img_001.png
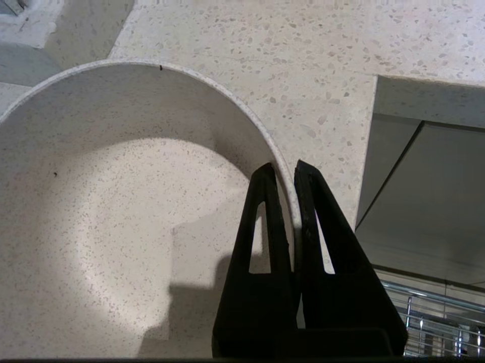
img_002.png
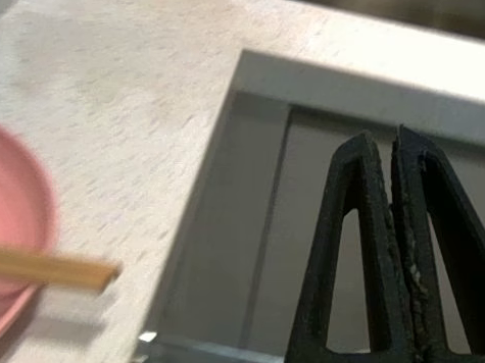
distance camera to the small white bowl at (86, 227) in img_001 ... 18 cm.
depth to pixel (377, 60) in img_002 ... 54 cm.
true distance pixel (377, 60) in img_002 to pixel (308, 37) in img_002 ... 6 cm.
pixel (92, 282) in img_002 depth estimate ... 29 cm.
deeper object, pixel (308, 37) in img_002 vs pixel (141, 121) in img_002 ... Pixel (308, 37) in img_002.
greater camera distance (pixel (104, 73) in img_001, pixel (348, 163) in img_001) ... Pixel (348, 163) in img_001.
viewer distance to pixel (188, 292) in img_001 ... 16 cm.
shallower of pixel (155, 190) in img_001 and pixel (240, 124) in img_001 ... Pixel (240, 124) in img_001.
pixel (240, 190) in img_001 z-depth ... 17 cm.
